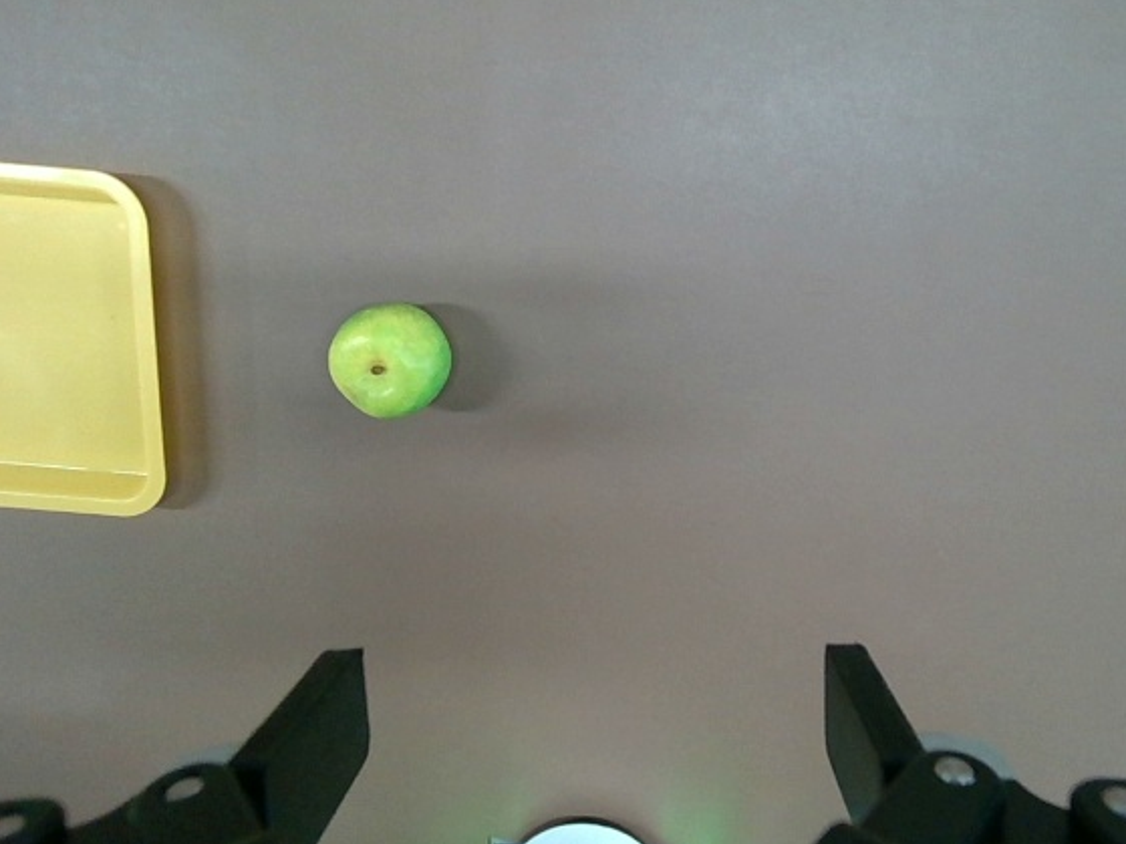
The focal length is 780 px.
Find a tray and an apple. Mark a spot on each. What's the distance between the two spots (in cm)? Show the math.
Tray: at (69, 345), depth ≈ 59.8 cm
Apple: at (389, 361), depth ≈ 52.8 cm
Gap across the image ≈ 27.3 cm
Depth gap = 59.8 − 52.8 = 7.0 cm
Straight-line distance = √(gap across the image² + depth gap²) = √(27.3² + 7.0²) = 28.2 cm
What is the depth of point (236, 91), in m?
0.554
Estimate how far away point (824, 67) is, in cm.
53.9
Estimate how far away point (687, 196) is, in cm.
56.3
